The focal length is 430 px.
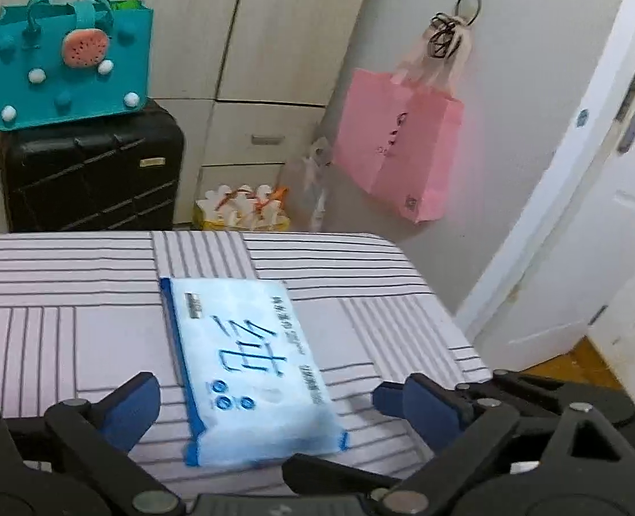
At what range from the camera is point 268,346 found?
9.30 inches

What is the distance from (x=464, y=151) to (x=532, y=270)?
300mm

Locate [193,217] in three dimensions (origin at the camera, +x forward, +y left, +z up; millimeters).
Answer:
(1182, 351, 119)

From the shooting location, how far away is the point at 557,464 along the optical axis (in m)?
0.07

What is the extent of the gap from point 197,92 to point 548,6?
796mm

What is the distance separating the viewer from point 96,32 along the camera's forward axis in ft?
1.80

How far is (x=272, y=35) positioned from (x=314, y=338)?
0.90 metres

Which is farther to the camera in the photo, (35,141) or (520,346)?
(520,346)

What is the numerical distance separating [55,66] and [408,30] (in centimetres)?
78.0

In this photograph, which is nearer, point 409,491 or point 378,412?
point 409,491

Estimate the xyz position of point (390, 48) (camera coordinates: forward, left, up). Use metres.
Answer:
(0.975, -0.192, 0.525)

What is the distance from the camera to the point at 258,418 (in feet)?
0.64

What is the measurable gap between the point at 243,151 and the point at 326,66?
0.33 m

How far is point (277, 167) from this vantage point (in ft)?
4.05

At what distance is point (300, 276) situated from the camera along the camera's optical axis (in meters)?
0.32

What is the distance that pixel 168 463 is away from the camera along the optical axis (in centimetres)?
17.7

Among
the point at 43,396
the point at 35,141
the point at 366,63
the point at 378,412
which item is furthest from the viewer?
the point at 366,63

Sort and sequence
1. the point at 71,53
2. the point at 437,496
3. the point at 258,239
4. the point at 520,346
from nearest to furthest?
1. the point at 437,496
2. the point at 258,239
3. the point at 71,53
4. the point at 520,346

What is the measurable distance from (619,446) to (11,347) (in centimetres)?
26.2

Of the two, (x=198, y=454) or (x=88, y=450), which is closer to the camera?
(x=88, y=450)

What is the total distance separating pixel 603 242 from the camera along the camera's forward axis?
3.112ft

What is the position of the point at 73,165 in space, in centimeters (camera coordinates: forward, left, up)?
(64.3, 41.8, 16.7)

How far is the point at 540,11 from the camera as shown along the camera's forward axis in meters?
0.62
